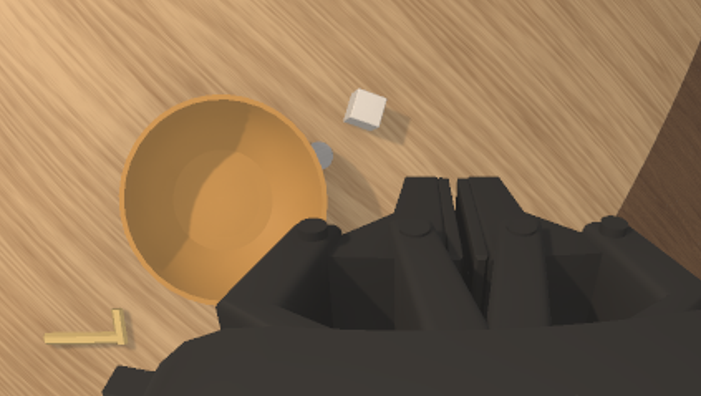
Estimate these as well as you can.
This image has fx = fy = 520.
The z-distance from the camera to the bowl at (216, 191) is 32.0 cm.
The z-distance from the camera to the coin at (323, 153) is 33.9 cm.
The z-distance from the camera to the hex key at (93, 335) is 29.7 cm.
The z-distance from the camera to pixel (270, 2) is 33.2 cm.
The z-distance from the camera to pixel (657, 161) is 121.7 cm.
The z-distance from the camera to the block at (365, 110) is 32.8 cm.
